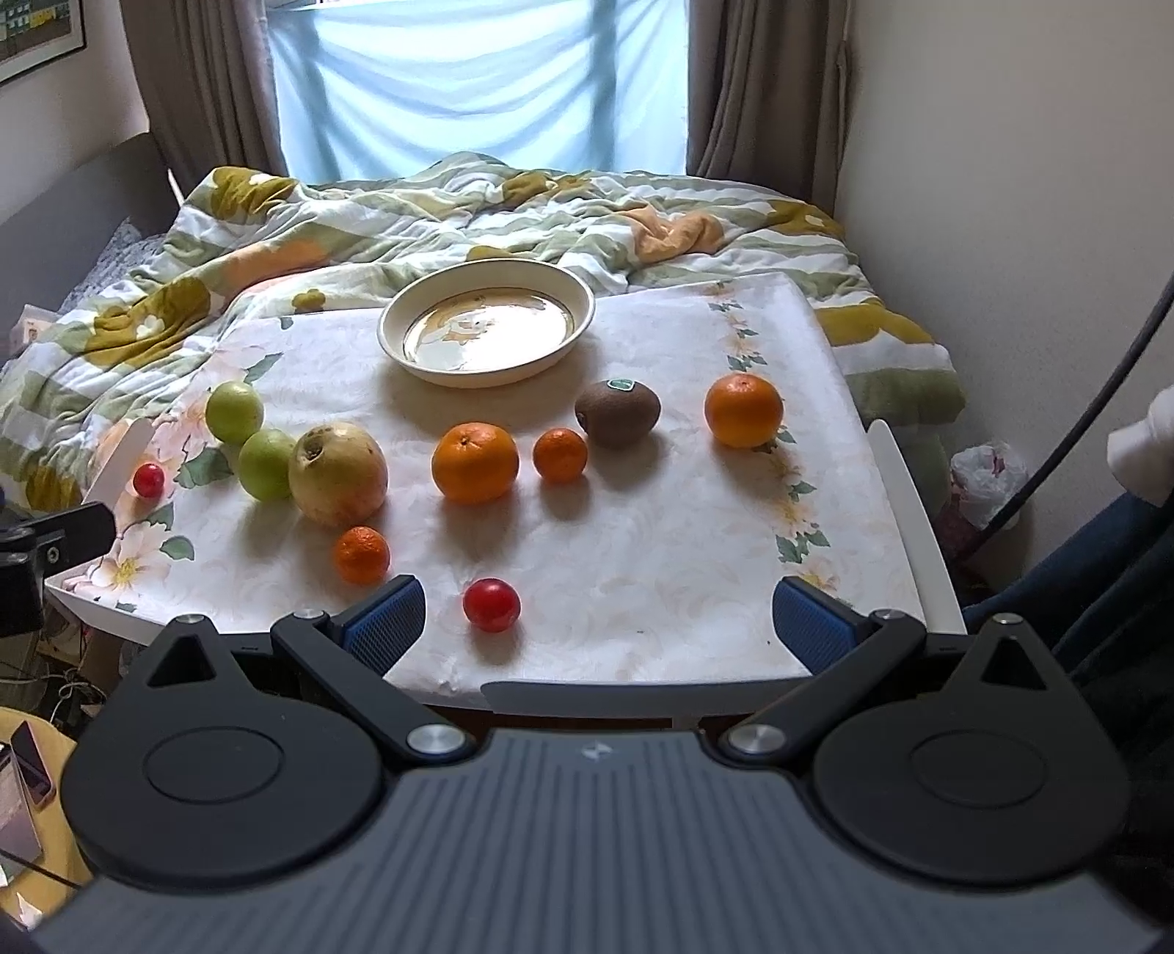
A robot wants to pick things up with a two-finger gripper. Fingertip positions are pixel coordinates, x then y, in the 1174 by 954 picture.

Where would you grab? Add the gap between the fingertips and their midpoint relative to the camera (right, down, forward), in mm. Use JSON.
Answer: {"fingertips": [[145, 511], [160, 463]], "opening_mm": 57, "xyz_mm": [-381, 31, 358]}

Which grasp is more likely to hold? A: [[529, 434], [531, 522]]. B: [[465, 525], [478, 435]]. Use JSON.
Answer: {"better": "B", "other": "slips"}

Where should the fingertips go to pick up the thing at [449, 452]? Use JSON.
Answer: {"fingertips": [[424, 479], [534, 475]]}

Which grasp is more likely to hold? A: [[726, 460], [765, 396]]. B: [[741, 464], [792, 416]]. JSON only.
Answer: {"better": "A", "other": "slips"}

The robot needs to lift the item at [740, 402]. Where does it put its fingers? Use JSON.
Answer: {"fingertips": [[697, 393], [783, 452]]}

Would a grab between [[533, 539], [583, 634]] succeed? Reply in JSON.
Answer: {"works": false, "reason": "misses"}

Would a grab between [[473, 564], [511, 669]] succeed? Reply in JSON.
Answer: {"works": true}

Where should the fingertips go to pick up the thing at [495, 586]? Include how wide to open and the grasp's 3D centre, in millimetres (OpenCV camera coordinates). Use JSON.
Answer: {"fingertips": [[451, 626], [537, 599]], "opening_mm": 52, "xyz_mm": [-57, 92, 299]}

